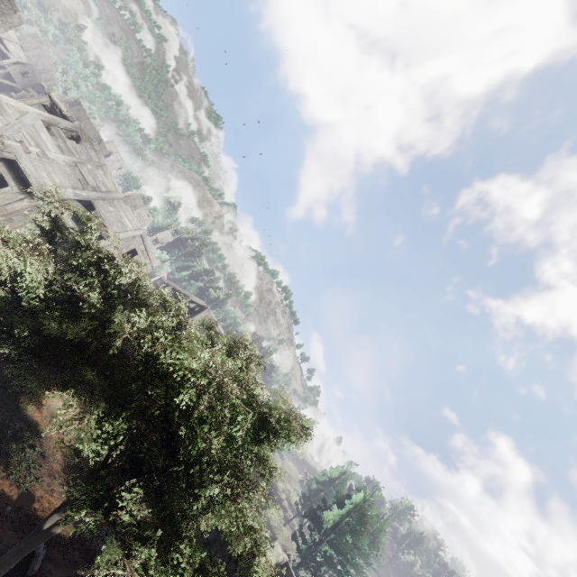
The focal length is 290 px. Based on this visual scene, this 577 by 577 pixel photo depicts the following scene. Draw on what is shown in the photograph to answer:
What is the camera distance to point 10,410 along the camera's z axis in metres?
12.0

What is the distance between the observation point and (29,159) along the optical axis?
43.2ft

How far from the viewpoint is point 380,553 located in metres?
30.1

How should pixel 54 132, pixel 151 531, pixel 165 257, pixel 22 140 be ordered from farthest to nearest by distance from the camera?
pixel 165 257 > pixel 54 132 > pixel 22 140 > pixel 151 531

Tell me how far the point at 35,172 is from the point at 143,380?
12.3 meters

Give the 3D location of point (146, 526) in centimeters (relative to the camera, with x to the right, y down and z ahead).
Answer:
(-296, 497, 601)

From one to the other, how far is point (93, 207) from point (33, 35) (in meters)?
85.5

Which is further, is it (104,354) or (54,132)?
(54,132)

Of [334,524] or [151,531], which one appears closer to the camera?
[151,531]

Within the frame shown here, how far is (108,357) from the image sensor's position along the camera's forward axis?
9.23 metres

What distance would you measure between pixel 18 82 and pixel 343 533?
2689 inches

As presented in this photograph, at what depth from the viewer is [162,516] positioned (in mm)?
6480

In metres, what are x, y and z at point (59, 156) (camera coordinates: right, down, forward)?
(-11.87, -6.83, 14.92)

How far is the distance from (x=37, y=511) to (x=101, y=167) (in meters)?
17.5

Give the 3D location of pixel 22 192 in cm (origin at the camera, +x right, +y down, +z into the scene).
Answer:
(-1213, -439, 1318)

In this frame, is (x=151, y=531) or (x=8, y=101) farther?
(x=8, y=101)

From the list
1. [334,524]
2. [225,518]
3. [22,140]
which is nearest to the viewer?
[225,518]

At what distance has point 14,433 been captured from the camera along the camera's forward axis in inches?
439

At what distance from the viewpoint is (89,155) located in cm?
1756

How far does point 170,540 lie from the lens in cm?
601

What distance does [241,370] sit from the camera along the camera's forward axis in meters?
9.75

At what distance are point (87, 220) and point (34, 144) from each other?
30.2ft

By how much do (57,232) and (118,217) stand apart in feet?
31.1
